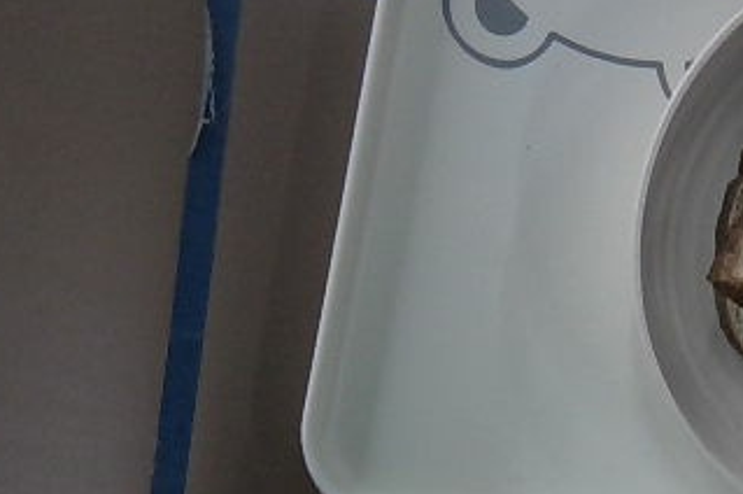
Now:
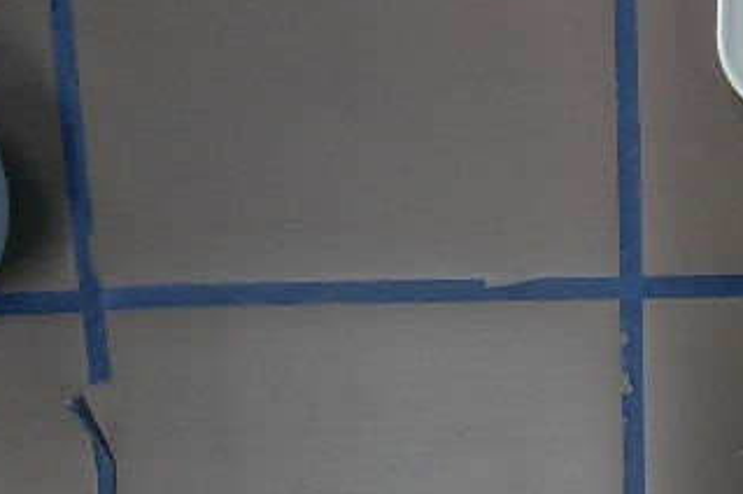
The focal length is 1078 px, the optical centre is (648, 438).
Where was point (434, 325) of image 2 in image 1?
out of view
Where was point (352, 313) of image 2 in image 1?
out of view
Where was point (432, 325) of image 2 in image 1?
out of view
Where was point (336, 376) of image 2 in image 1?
out of view
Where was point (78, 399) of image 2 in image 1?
out of view
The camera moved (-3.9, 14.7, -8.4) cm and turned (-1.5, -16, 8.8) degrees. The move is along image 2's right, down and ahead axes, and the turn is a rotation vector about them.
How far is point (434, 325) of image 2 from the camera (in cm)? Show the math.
In image 1: out of view, so can't triangulate
Depth ≈ 48.4 cm
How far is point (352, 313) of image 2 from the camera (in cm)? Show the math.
In image 1: out of view, so can't triangulate
Depth ≈ 48.4 cm
